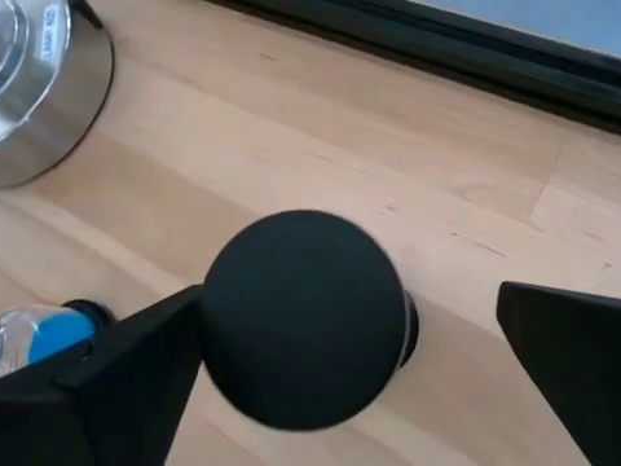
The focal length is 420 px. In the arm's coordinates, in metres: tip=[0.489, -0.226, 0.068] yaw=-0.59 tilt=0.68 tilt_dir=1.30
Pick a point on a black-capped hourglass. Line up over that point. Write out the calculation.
Black-capped hourglass: at (303, 339)
Going straight down, the gripper lands at: (361, 303)
Gap right in the picture: about -0.011 m
Gap up in the picture: about -0.009 m
Picture right, in the arm's axes = (cos(yaw), sin(yaw)) = (cos(-0.59), sin(-0.59)) = (0.831, -0.556)
Picture up, in the arm's axes = (-sin(yaw), cos(yaw)) = (0.556, 0.831)
Move = gap right * picture right + gap up * picture up = -0.011 * (0.831, -0.556) + (-0.009) * (0.556, 0.831) = (-0.014, -0.001) m
Target = tip + move = (0.489, -0.226) + (-0.014, -0.001) = (0.475, -0.227) m
Length of the move = sqrt((-0.014)^2 + (-0.001)^2) = 0.014 m
Already lined up (within 0.02 m)? 0.014 < 0.02, so yes
